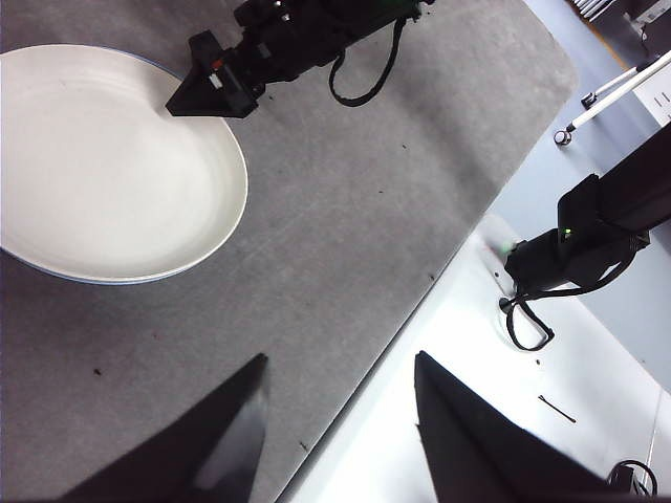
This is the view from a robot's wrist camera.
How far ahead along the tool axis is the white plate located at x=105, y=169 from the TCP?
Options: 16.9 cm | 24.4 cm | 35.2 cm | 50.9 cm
24.4 cm

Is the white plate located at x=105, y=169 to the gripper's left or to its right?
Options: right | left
left

